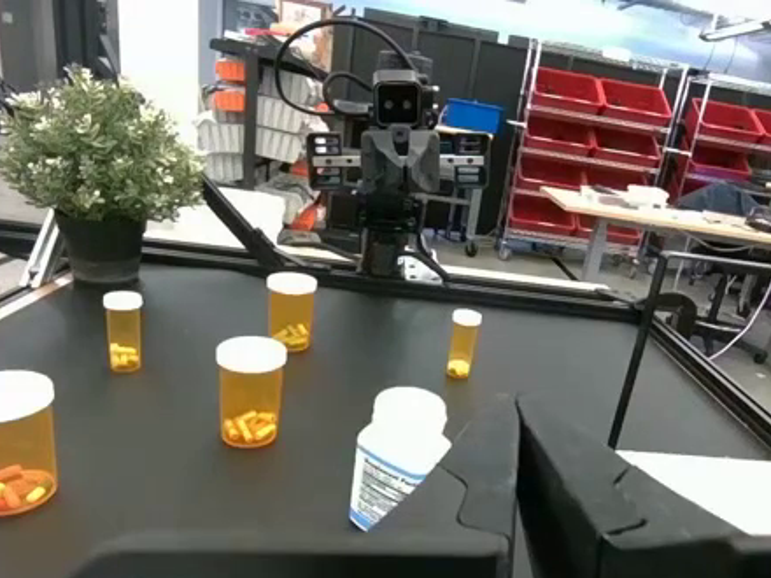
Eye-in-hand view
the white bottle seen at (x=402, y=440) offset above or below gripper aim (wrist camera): 0.113 meters down
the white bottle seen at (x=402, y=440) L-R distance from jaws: 0.040 meters left
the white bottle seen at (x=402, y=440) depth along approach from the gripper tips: 0.167 meters
